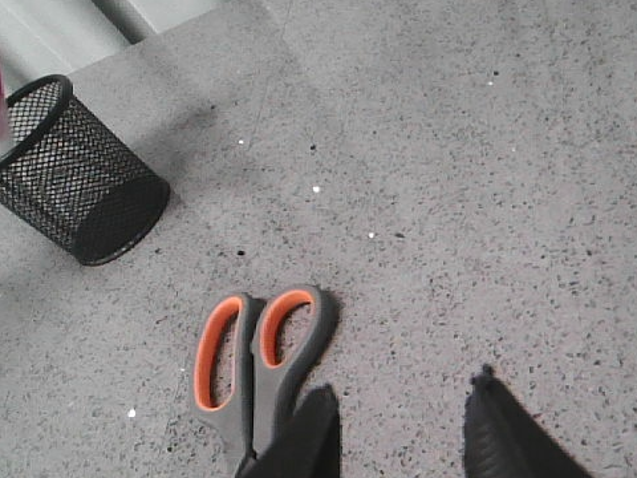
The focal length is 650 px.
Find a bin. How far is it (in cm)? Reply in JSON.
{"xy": [69, 170], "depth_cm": 40.8}
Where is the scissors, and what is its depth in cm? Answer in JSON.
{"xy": [254, 363], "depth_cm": 32.0}
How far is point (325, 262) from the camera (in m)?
0.348
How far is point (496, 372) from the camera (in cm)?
26.3
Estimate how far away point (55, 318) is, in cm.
43.2
